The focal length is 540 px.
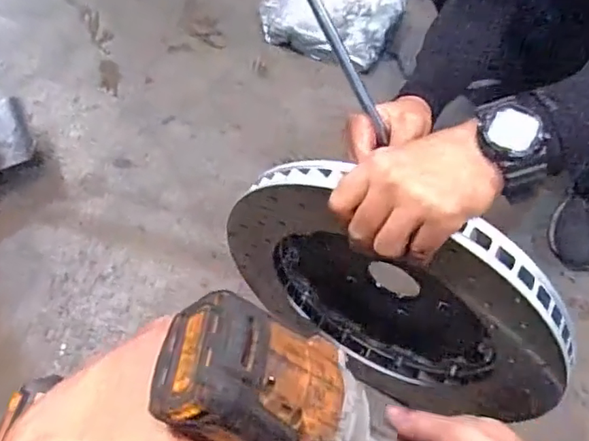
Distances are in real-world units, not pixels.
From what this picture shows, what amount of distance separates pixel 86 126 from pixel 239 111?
27.4 centimetres

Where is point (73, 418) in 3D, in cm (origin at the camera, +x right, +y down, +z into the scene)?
(-11.1, 9.9, 27.1)

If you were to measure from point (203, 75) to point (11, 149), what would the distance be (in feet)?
1.207

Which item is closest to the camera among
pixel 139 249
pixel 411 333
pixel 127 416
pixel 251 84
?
pixel 127 416

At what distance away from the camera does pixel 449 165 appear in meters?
0.397

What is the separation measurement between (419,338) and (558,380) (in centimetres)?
18.4

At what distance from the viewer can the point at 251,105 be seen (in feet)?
3.260

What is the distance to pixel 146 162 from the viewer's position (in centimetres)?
91.5

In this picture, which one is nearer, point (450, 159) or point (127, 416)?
point (127, 416)

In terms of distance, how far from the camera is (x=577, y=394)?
2.383 feet

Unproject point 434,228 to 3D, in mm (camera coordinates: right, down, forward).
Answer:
(103, 6, 394)

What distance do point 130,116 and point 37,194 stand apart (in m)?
0.216

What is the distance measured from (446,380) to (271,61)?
2.285 feet

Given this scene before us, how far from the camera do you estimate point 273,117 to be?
0.978 metres

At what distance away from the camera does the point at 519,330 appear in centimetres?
44.8

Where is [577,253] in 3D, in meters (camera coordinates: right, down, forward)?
(0.436, 0.050, 0.828)

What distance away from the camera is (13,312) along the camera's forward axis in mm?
770

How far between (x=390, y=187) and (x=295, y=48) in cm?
74.6

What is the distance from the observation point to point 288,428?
0.844 feet

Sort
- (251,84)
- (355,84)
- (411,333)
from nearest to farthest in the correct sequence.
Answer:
(355,84)
(411,333)
(251,84)

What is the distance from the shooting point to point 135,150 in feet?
3.042

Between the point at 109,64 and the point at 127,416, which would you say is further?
the point at 109,64

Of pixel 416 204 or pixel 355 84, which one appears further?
pixel 355 84
